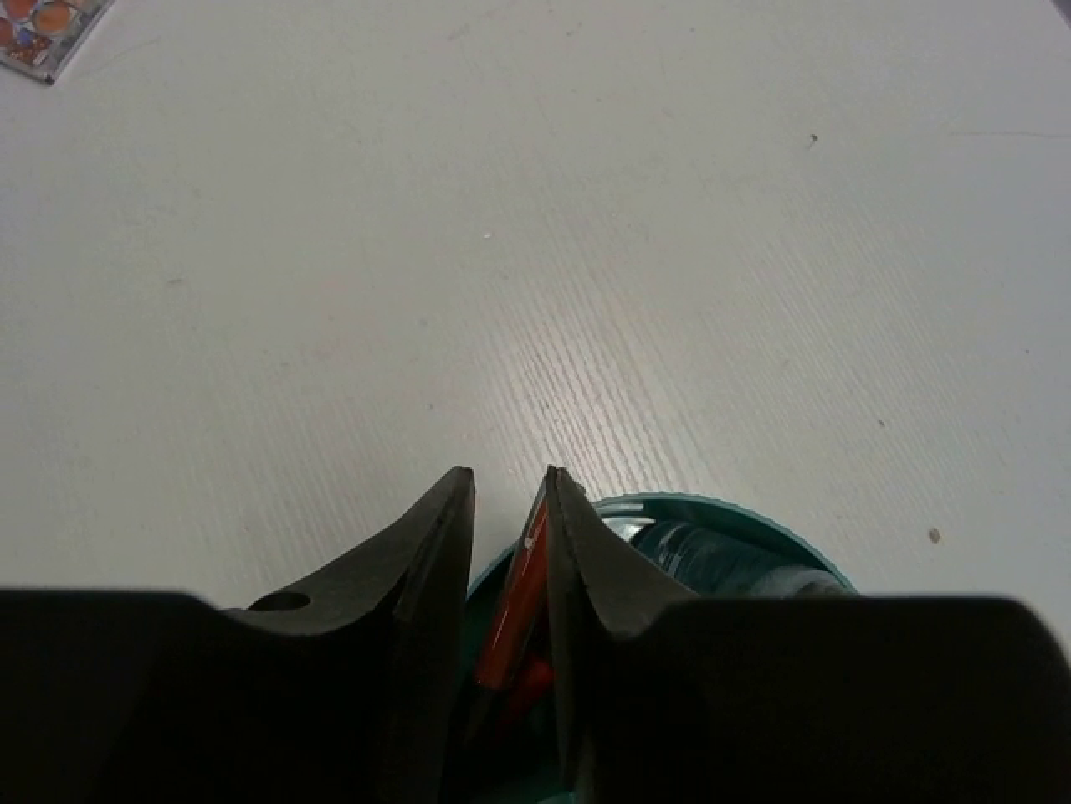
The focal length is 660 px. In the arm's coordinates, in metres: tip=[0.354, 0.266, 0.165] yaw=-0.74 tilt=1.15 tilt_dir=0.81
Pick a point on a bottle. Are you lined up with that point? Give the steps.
Bottle: at (720, 565)
Spot straight below the gripper: (507, 536)
Gap right in the picture ~ 0.067 m
Gap up in the picture ~ -0.015 m
Picture right, in the arm's axes = (cos(yaw), sin(yaw)) = (cos(-0.74), sin(-0.74)) = (0.738, -0.674)
Picture up, in the arm's axes = (-sin(yaw), cos(yaw)) = (0.674, 0.738)
Move = gap right * picture right + gap up * picture up = 0.067 * (0.738, -0.674) + (-0.015) * (0.674, 0.738) = (0.039, -0.056) m
New position = tip + move = (0.354, 0.266) + (0.039, -0.056) = (0.393, 0.210) m
Length of the move = sqrt(0.039**2 + (-0.056)**2) = 0.068 m
Lined up (within 0.02 m)? 0.068 >= 0.02, so no
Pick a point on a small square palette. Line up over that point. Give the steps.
Small square palette: at (42, 32)
Spot straight below the gripper: (507, 536)
Gap right in the picture ~ -0.248 m
Gap up in the picture ~ 0.253 m
Picture right, in the arm's axes = (cos(yaw), sin(yaw)) = (cos(-0.74), sin(-0.74)) = (0.738, -0.674)
Picture up, in the arm's axes = (-sin(yaw), cos(yaw)) = (0.674, 0.738)
Move = gap right * picture right + gap up * picture up = -0.248 * (0.738, -0.674) + 0.253 * (0.674, 0.738) = (-0.013, 0.354) m
New position = tip + move = (0.354, 0.266) + (-0.013, 0.354) = (0.341, 0.620) m
Length of the move = sqrt((-0.013)**2 + 0.354**2) = 0.354 m
Lined up to begin with (within 0.02 m)? 0.354 >= 0.02, so no
